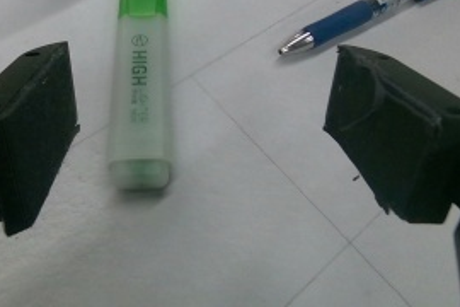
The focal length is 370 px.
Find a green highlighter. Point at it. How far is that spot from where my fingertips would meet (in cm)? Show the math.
Where the fingertips would meet: at (193, 86), depth: about 10.8 cm
Green highlighter: at (142, 77), depth: about 15.3 cm
Forward = object depth - fingertip depth = 15.3 - 10.8 = 4.5 cm
Right of the fingertips: about -1.9 cm
Down from the fingertips: about -0.6 cm
Total distance = sqrt(forward^2 + right^2 + down^2) = sqrt(4.5^2 + (-1.9)^2 + (-0.6)^2) = 4.9 cm
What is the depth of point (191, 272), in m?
0.126
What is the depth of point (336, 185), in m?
0.144
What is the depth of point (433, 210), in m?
0.079
